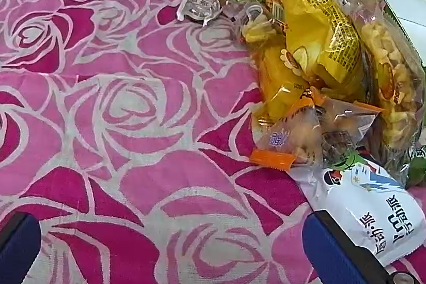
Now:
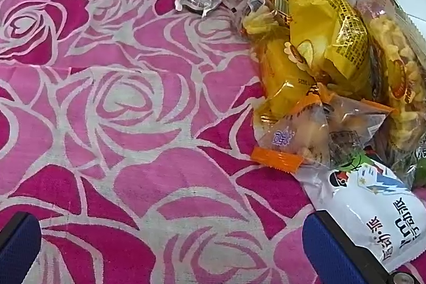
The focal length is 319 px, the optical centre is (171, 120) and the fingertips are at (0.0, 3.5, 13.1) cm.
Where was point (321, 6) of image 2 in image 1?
[314, 14]
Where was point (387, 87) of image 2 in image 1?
[377, 89]
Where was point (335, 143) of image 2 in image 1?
[329, 143]
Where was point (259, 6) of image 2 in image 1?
[257, 16]
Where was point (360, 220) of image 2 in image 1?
[353, 216]
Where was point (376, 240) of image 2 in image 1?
[369, 235]
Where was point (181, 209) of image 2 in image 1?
[184, 207]
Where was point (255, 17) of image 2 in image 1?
[254, 26]
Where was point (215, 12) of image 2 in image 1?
[216, 21]
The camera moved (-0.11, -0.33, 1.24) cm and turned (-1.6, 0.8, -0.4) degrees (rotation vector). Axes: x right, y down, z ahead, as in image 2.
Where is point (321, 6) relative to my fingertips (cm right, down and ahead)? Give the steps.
Match in image 1: (314, 14)
Lens distortion: too large to triangulate
Depth ≈ 18.6 cm
Right of the camera ≈ 9.9 cm
Down from the camera ≈ -7.6 cm
From the fingertips = (right, down, depth) − fingertips = (9.9, -7.6, 18.6) − (0.0, 3.5, 13.1) = (9.9, -11.1, 5.5) cm
Between the fingers? no
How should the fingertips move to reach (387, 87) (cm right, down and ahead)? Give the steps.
Match in image 1: (377, 89)
Lens distortion: too large to triangulate
Depth ≈ 15.3 cm
Right of the camera ≈ 12.4 cm
Down from the camera ≈ -1.9 cm
From the fingertips = (right, down, depth) − fingertips = (12.4, -1.9, 15.3) − (0.0, 3.5, 13.1) = (12.4, -5.4, 2.2) cm
Between the fingers? no
